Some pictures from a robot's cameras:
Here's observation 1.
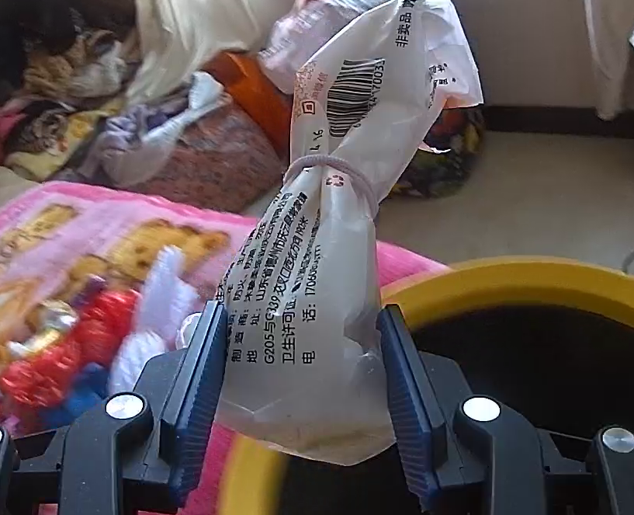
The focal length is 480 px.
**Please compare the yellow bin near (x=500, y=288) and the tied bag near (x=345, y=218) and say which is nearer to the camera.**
The tied bag, it seems.

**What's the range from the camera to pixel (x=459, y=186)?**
51.3 inches from the camera.

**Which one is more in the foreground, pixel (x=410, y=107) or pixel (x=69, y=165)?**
Pixel (x=410, y=107), by the look of it.

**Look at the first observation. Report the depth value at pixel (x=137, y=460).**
The depth is 2.8 inches.

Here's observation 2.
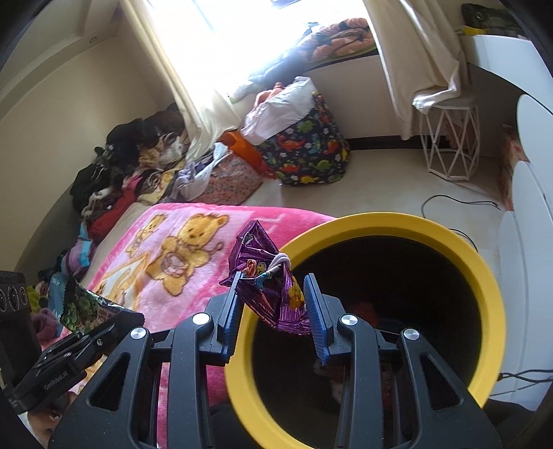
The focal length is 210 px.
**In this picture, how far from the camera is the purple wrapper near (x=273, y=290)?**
Estimated at 4.6 inches.

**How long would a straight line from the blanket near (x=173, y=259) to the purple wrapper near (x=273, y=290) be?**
Approximately 15.2 inches.

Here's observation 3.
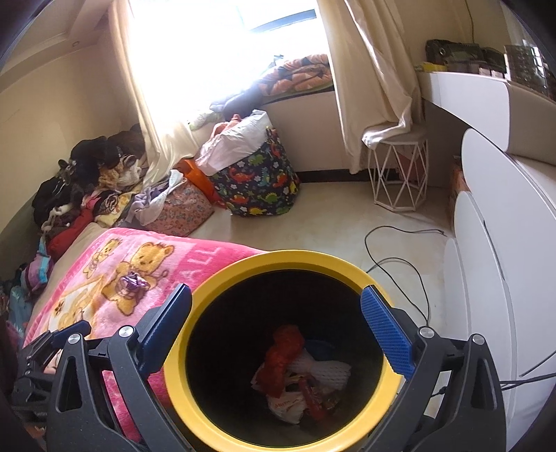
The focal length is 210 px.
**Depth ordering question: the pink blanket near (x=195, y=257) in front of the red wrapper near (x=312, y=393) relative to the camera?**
No.

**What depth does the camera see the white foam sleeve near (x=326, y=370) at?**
Estimated at 11.8 inches.

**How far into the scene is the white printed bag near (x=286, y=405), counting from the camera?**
I'd say 11.4 inches.

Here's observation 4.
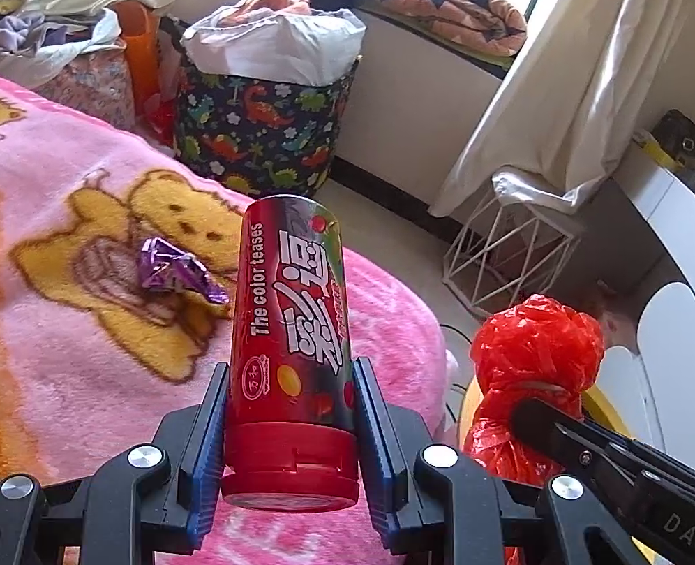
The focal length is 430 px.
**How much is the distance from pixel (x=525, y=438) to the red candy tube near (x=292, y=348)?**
Around 4.5 inches, point to point.

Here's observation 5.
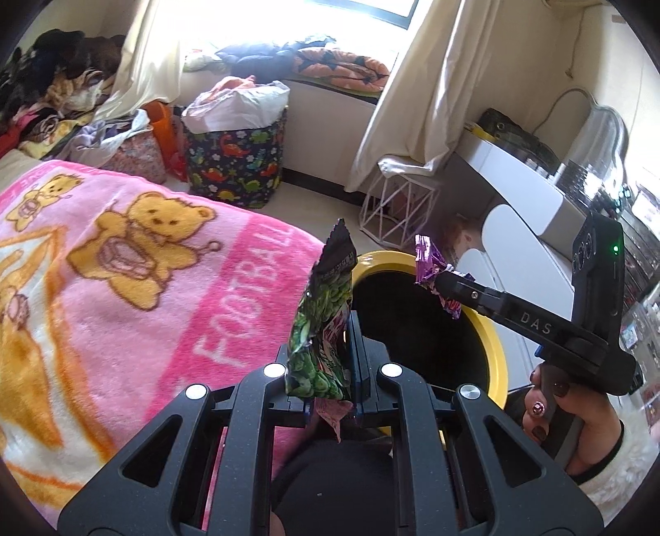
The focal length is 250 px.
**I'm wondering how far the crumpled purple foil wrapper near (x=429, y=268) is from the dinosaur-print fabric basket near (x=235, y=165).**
roughly 42.5 inches

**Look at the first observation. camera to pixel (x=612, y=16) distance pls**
Around 33.9 inches.

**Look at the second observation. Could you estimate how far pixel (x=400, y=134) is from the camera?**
It's roughly 42.4 inches from the lens.

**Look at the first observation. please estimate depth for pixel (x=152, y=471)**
Its depth is about 2.8 inches.

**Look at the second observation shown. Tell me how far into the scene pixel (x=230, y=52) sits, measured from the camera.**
It's 53.8 inches away.

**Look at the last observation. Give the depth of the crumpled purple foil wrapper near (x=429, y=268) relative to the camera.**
Depth: 7.7 inches.

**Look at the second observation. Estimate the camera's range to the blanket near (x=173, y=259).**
Somewhere near 16.9 inches.

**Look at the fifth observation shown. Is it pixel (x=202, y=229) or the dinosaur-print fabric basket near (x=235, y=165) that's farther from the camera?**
The dinosaur-print fabric basket near (x=235, y=165), by depth.

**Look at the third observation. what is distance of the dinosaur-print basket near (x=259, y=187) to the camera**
Its depth is about 47.7 inches.

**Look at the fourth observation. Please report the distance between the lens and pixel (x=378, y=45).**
It's about 50.7 inches away.

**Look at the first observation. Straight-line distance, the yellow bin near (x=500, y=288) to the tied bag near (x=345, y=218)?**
Best guess: 6.7 inches.

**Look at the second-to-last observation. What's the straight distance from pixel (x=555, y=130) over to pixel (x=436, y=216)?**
Around 19.7 inches.

